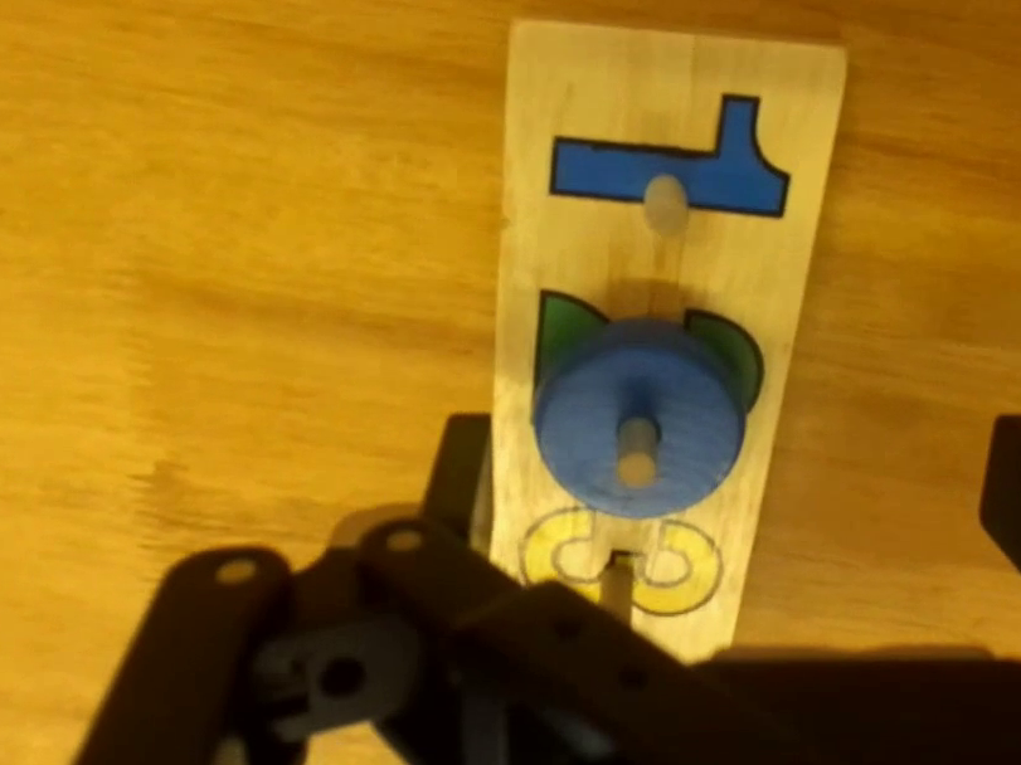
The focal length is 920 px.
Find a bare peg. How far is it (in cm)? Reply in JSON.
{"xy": [666, 206], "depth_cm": 15.5}
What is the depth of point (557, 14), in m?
0.153
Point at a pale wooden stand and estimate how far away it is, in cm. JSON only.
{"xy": [578, 245], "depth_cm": 16.1}
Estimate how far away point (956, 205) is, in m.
0.162
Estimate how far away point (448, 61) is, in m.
0.158
